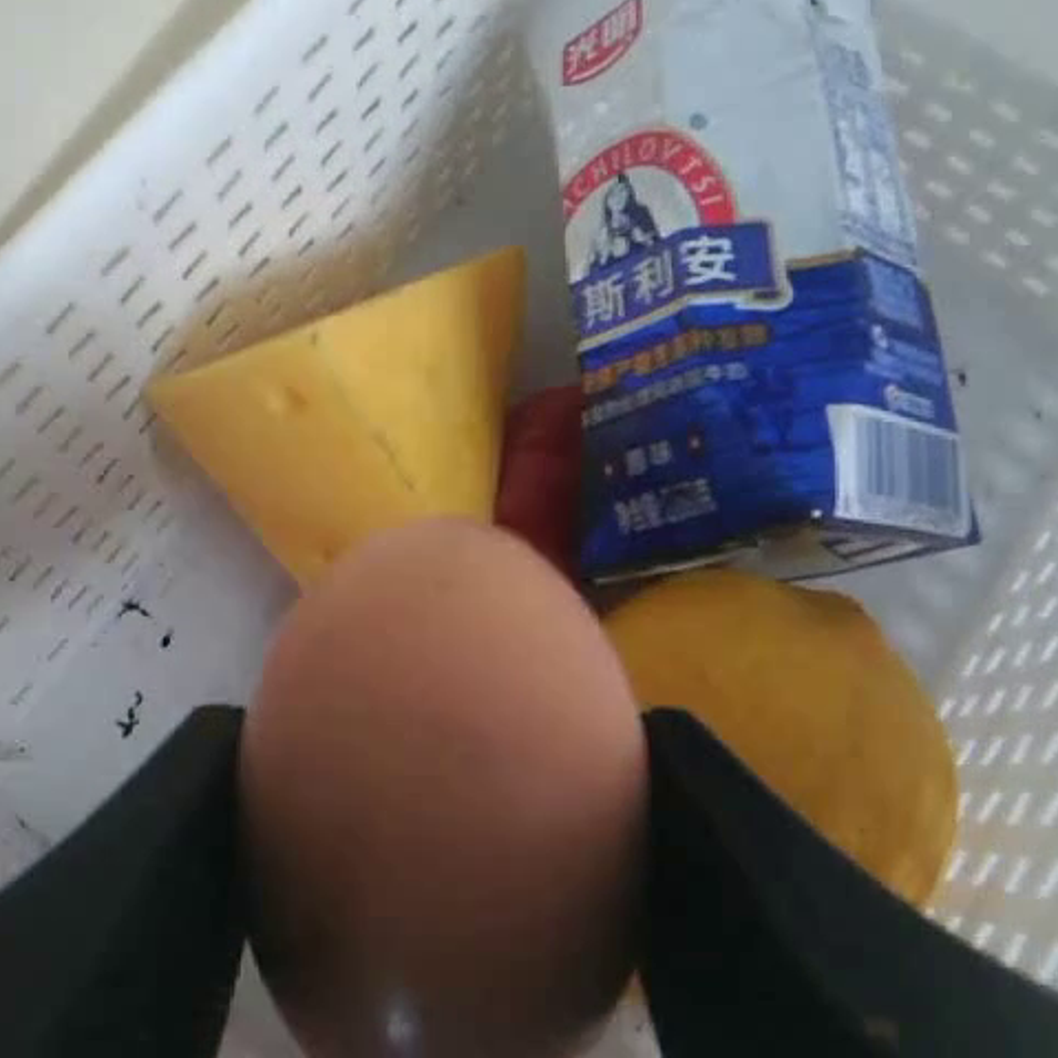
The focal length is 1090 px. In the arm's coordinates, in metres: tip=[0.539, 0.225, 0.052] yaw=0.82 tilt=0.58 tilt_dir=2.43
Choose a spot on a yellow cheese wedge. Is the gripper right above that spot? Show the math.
Yellow cheese wedge: at (354, 427)
Going straight down, the gripper lands at: (449, 790)
Gap right in the image ≈ -0.014 m
Gap up in the image ≈ 0.049 m
Image right, in the arm's axes = (cos(yaw), sin(yaw)) = (cos(0.82), sin(0.82)) = (0.682, 0.731)
Image up, in the arm's axes = (-sin(yaw), cos(yaw)) = (-0.731, 0.682)
Move = gap right × image right + gap up × image up = -0.014 × (0.682, 0.731) + 0.049 × (-0.731, 0.682) = (-0.045, 0.023) m
New position = tip + move = (0.539, 0.225) + (-0.045, 0.023) = (0.494, 0.248) m
Length of the move = √((-0.045)² + 0.023²) = 0.051 m
Lined up (within 0.02 m)? 0.051 ≥ 0.02, so no
